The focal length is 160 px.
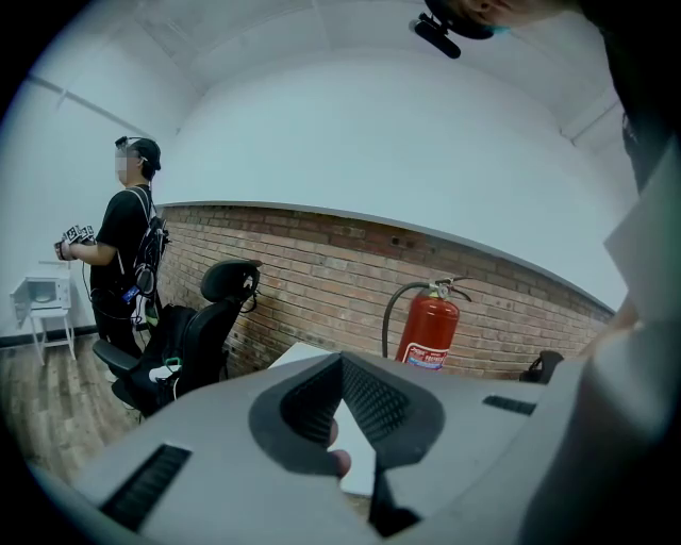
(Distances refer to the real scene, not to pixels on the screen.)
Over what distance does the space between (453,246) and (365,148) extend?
65.1 centimetres

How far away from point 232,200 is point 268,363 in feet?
3.28

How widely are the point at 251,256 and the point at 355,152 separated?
0.81m

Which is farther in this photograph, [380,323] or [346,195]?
[380,323]

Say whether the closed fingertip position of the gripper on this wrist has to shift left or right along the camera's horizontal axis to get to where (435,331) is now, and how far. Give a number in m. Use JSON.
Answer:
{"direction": "right", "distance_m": 0.216}

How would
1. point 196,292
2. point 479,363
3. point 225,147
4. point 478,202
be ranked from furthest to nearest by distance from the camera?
point 196,292 → point 225,147 → point 479,363 → point 478,202

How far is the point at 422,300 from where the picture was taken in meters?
0.37

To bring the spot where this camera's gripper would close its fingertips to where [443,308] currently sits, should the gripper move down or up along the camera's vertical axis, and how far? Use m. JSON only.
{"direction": "down", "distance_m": 0.029}

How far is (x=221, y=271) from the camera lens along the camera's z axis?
0.46 m

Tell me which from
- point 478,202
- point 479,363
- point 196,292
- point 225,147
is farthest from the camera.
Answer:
point 196,292

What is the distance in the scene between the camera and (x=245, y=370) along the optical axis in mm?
906

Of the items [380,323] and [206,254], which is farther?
[206,254]

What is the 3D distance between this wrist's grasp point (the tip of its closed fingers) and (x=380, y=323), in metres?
0.72

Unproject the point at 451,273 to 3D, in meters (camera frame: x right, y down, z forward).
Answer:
(0.561, -0.002, 0.717)

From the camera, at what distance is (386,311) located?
1.264 feet

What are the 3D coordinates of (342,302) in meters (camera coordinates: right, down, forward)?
(0.011, 0.149, 0.808)

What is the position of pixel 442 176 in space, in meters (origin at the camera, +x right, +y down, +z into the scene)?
(0.457, -0.436, 0.587)

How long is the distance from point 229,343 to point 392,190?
52.26 inches

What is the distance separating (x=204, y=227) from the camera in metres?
1.01

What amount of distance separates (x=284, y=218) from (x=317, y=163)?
0.36 meters

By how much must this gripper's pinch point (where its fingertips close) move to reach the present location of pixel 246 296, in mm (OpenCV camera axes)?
(-386, 40, 487)

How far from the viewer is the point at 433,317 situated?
1.114ft

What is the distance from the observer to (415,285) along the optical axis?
387mm

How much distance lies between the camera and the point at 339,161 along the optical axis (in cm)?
67.5

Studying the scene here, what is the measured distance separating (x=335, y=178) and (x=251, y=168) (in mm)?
527

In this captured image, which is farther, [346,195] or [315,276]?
[315,276]

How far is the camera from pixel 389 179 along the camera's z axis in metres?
0.63
